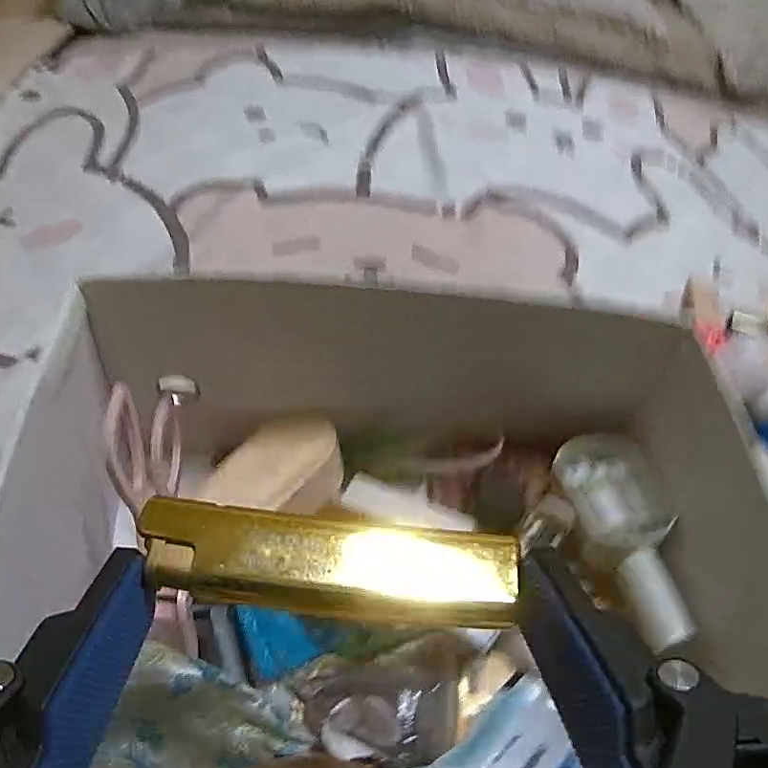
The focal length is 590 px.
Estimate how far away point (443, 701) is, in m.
0.20
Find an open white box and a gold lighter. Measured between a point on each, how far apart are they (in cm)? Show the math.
Open white box: at (393, 332), depth: about 23.4 cm
Gold lighter: at (336, 561), depth: about 11.2 cm
Difference across the image: about 6.4 cm
Depth difference = 23.4 - 11.2 = 12.2 cm
Straight-line distance = sqrt(difference across the image^2 + depth difference^2) = sqrt(6.4^2 + 12.2^2) = 13.8 cm
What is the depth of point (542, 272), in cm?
41.1
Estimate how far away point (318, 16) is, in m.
0.63
